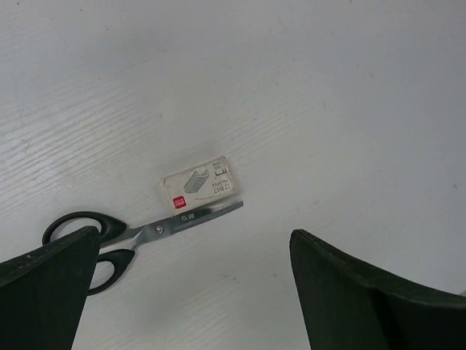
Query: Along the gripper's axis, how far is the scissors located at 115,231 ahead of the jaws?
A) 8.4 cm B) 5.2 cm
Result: B) 5.2 cm
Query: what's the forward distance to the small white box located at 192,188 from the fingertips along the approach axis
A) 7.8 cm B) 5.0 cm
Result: A) 7.8 cm
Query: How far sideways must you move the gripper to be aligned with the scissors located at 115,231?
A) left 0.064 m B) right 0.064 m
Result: A) left 0.064 m
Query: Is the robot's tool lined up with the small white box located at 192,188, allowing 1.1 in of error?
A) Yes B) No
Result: B) No
